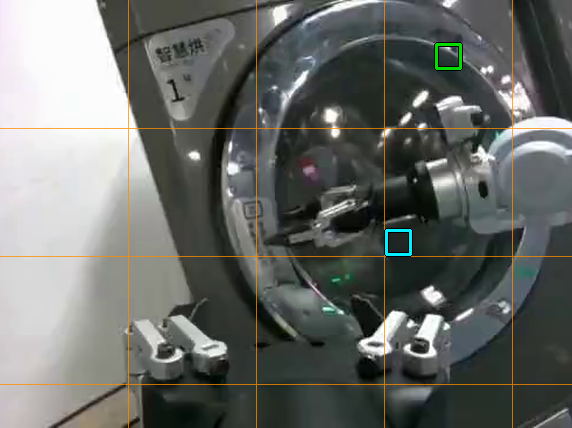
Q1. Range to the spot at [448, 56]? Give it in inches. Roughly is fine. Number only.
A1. 23

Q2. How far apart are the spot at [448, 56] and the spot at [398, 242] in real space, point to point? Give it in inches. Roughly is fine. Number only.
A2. 11

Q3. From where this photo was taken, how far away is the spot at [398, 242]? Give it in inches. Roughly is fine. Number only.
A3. 23

